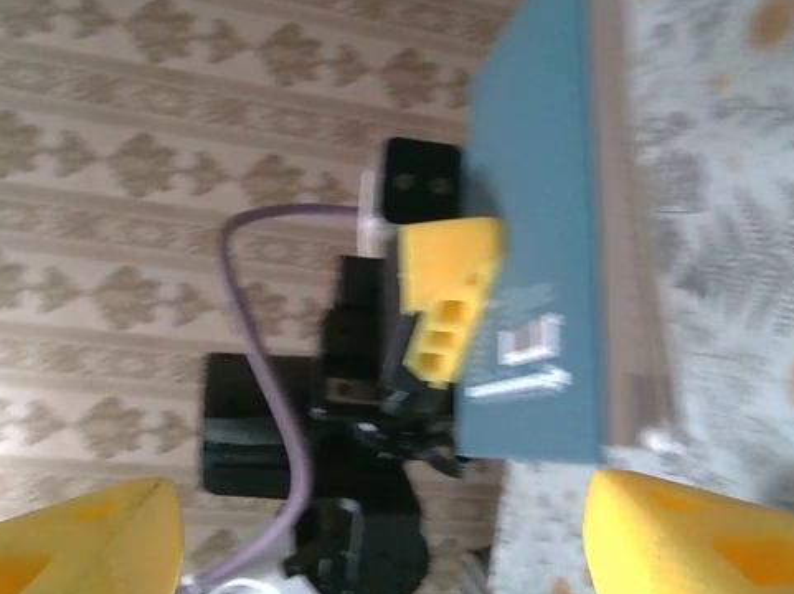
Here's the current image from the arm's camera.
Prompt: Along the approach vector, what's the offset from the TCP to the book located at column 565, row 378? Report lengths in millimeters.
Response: 57 millimeters.

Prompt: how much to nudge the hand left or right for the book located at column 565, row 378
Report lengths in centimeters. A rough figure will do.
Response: Right by 4 centimeters.

